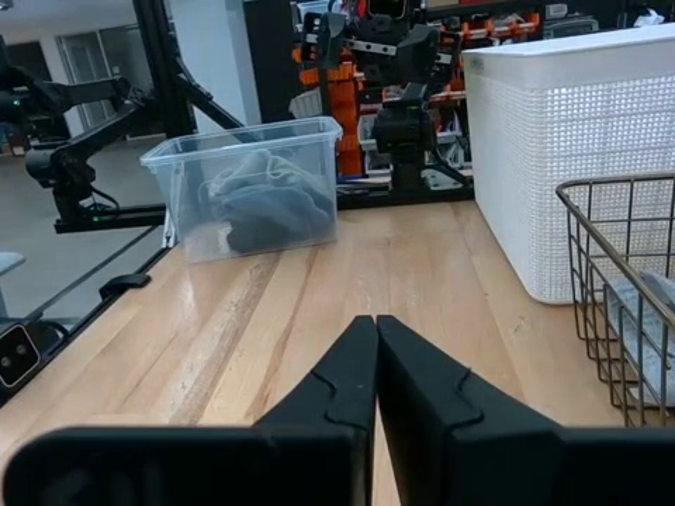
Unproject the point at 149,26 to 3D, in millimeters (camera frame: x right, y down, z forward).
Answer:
(-283, -343, 676)

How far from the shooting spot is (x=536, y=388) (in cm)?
33.0

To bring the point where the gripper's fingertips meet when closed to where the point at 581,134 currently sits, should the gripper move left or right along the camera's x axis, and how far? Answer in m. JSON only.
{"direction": "right", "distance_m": 0.176}

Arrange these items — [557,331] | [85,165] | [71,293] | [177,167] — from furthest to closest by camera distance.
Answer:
1. [71,293]
2. [85,165]
3. [177,167]
4. [557,331]

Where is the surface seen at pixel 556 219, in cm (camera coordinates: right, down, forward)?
(18.0, -2.7, 37.9)

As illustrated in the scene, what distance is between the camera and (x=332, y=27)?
0.509 m

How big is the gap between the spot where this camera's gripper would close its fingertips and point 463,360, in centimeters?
28.3

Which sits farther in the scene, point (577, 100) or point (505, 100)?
point (505, 100)

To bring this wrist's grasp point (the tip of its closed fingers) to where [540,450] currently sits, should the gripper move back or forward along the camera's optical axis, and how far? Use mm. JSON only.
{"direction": "back", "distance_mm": 72}

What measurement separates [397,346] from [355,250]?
51.7 cm

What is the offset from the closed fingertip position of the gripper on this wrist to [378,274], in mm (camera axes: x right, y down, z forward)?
(40, 6, 423)

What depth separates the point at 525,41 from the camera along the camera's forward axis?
7.344 ft

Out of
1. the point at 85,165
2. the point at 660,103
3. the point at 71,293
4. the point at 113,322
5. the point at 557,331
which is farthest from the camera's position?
the point at 71,293

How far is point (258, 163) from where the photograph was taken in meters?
0.571

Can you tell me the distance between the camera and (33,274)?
3095mm

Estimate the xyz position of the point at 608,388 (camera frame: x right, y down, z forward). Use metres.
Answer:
(0.190, 0.095, 0.321)

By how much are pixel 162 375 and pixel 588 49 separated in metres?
0.419

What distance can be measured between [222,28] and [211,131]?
4.278 meters

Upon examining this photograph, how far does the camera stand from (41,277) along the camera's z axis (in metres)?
3.083

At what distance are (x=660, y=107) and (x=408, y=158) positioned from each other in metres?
0.424

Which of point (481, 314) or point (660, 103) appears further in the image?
point (481, 314)

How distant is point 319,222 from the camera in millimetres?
627

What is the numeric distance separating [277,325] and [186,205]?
240 millimetres

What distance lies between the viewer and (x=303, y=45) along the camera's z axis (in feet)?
1.786

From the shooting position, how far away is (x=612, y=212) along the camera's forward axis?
0.357m

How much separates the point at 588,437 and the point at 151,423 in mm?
376
